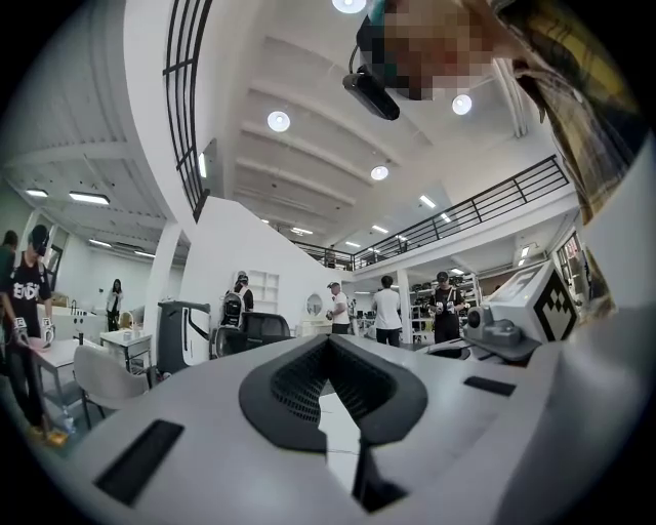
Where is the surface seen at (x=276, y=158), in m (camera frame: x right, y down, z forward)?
(-1.739, -3.591, 4.772)

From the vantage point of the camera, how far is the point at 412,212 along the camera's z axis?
252.06 inches

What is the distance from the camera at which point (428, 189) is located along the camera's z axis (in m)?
4.864

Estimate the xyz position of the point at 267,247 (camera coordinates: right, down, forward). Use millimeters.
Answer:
(-1351, -281, 3445)

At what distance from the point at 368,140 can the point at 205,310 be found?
5.668 metres

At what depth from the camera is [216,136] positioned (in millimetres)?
2697

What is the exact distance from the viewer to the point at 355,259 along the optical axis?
7.058 meters

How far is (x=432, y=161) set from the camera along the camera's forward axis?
13.172ft

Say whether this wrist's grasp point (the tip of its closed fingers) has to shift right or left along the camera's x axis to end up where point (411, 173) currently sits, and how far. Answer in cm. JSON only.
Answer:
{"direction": "right", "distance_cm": 309.5}

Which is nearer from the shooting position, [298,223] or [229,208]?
[229,208]

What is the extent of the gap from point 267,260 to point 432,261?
4363 mm

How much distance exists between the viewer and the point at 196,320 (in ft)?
5.126

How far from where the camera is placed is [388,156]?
4.340 m

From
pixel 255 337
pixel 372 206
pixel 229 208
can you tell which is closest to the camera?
pixel 255 337

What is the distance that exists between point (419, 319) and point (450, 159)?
4995 mm

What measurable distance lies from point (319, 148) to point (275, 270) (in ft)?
13.813

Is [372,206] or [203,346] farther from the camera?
[372,206]

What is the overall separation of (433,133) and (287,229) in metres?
7.658

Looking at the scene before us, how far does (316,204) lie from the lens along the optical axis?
22.855 ft

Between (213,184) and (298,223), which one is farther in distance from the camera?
(298,223)

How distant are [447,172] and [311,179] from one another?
15.855 ft

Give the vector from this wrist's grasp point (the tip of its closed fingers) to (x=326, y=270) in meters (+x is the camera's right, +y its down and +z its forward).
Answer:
(0.019, 0.238, 4.186)

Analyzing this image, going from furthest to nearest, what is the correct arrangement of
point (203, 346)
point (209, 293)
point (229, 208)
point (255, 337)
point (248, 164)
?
point (248, 164)
point (229, 208)
point (209, 293)
point (203, 346)
point (255, 337)

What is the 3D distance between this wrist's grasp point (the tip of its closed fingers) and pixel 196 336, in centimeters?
232.8

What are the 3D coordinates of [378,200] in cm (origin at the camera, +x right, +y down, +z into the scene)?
(225.8, -252.0, 613.5)

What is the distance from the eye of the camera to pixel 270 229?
3655 mm

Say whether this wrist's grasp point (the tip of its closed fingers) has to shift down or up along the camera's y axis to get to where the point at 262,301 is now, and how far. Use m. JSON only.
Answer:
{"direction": "down", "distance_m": 0.808}
